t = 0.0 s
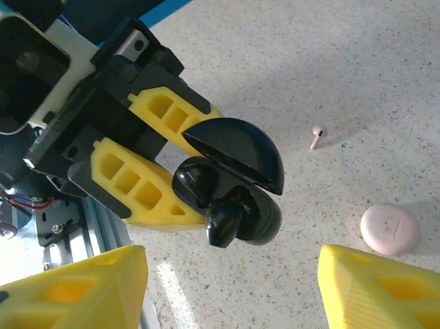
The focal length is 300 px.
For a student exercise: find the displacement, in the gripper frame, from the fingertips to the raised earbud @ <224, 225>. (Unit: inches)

Left by 0.1 inches, up by 0.1 inches, forward by 0.5 inches

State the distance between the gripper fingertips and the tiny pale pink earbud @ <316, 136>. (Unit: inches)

11.4 inches

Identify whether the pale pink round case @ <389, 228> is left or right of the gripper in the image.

Right

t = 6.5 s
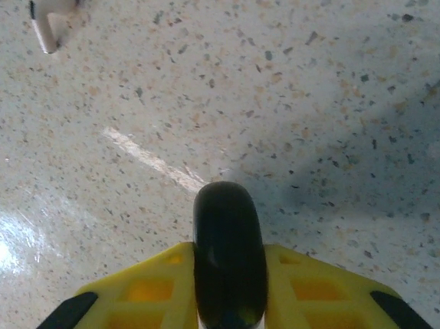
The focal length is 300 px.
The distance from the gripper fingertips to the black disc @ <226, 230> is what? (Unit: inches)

0.7 inches

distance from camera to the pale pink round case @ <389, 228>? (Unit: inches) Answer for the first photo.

10.8 inches

